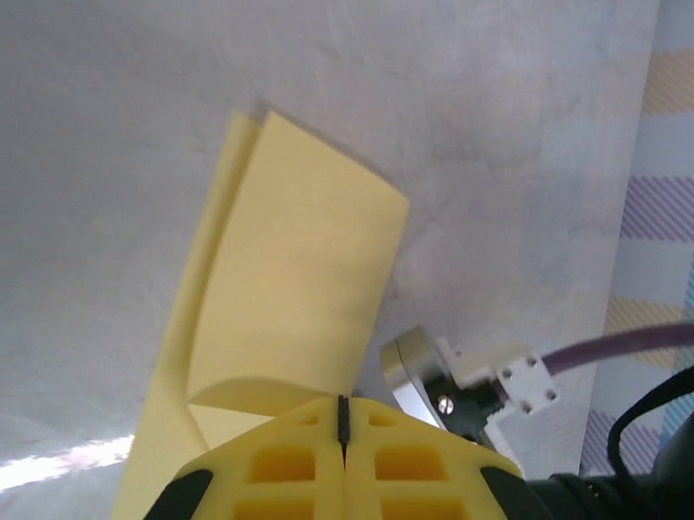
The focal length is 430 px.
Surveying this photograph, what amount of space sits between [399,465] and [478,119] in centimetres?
24.1

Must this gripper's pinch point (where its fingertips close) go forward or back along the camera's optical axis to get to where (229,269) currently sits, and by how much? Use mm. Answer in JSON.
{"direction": "forward", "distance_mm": 62}

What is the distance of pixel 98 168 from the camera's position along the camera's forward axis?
0.393ft

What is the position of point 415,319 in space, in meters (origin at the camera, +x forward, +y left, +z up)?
(0.245, -0.043, -0.033)

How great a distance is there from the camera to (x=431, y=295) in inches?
9.96

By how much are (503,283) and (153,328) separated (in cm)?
26.3

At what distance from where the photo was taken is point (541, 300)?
1.276 ft

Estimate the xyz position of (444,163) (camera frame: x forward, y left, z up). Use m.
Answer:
(0.244, -0.059, 0.056)

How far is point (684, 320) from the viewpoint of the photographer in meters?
0.565

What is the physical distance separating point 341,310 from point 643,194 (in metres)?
0.573

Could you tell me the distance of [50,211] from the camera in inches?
4.45

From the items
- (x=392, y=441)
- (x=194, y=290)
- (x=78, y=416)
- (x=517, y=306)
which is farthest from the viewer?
(x=517, y=306)

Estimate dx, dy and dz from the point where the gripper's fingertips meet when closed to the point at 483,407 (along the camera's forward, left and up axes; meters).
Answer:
(0.052, -0.048, -0.015)

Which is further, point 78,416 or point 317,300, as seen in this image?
point 317,300

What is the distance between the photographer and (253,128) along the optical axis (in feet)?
0.503

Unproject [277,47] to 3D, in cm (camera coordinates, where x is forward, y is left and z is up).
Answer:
(15.5, 2.3, 7.9)

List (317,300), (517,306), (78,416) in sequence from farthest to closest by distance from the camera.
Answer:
(517,306)
(317,300)
(78,416)

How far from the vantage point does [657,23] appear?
21.71 inches

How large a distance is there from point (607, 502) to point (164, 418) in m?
0.177

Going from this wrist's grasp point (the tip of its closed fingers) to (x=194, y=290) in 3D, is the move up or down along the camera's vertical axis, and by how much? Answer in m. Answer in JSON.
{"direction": "up", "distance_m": 0.025}

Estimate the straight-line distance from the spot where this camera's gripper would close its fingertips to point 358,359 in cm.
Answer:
12.2

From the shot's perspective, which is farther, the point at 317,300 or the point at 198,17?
the point at 317,300

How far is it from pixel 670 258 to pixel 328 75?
23.40 inches

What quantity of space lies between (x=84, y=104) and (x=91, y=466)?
10.7 centimetres

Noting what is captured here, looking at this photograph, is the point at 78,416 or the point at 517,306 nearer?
the point at 78,416

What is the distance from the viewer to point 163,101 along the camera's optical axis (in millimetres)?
130

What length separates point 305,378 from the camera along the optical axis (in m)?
0.190
